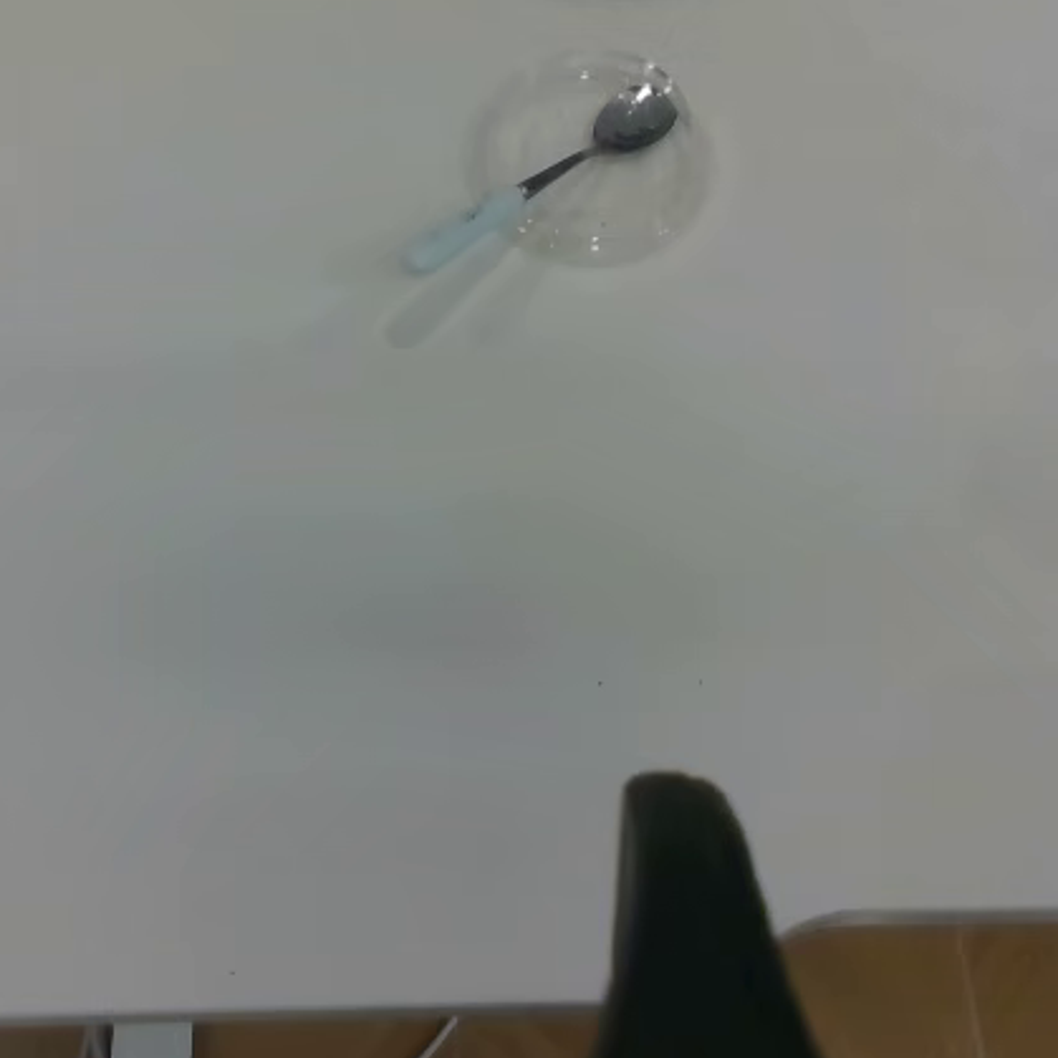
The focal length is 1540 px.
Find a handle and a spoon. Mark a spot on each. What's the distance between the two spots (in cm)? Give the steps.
Handle: pixel (501, 208), depth: about 56.2 cm
Spoon: pixel (635, 119), depth: about 57.7 cm
Gap in the image plane: about 6.2 cm
Depth gap = 57.7 - 56.2 = 1.5 cm
Distance = sqrt(gap in the image plane^2 + depth gap^2) = sqrt(6.2^2 + 1.5^2) = 6.4 cm
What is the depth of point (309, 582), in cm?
50.3
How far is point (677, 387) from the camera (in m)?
0.532
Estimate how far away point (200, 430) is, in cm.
52.7
